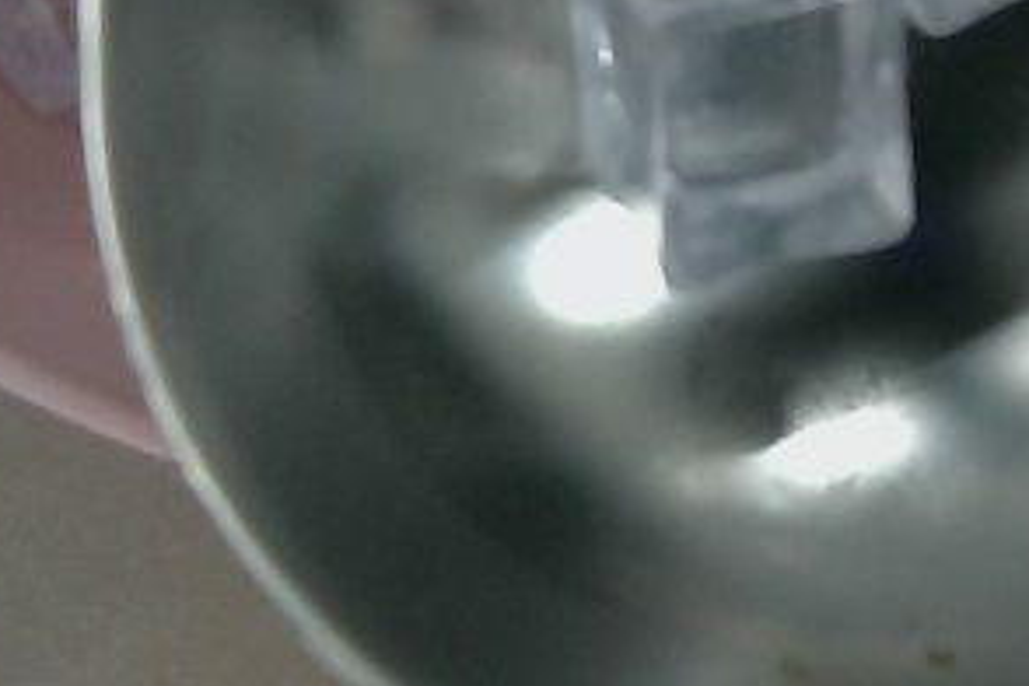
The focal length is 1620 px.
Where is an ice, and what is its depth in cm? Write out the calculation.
Position in the image: (736, 29)
Opposite edges: (582, 113), (899, 58)
Span in pixels = sqrt((899 - 582)^2 + (113 - 58)^2) = 322 px
Actual span ≈ 2.3 cm
Distance from the camera = focal length * actual span / span in pixels = 1620 * 2.3 / 322 = 11.6 cm
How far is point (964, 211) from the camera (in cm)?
11.8
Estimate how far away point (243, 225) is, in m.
0.110
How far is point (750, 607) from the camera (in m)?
0.110
